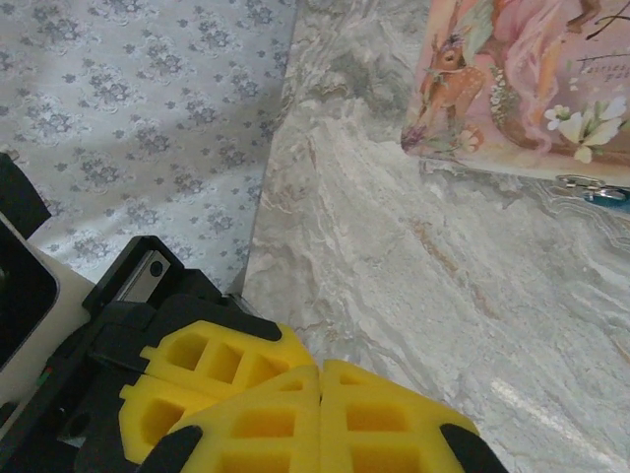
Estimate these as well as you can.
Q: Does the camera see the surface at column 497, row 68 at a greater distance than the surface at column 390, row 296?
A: no
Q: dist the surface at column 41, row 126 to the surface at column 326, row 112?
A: 37.0 cm
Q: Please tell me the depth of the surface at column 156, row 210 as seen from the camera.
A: 60.6 cm
